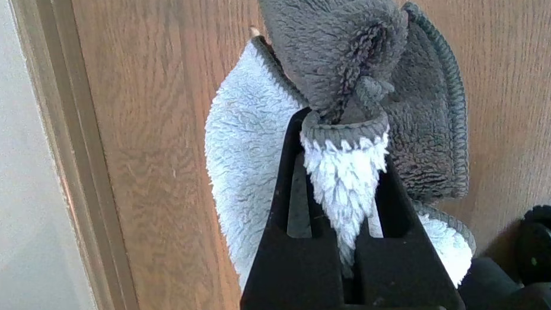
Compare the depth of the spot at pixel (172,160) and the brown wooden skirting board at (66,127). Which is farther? My answer is the spot at pixel (172,160).
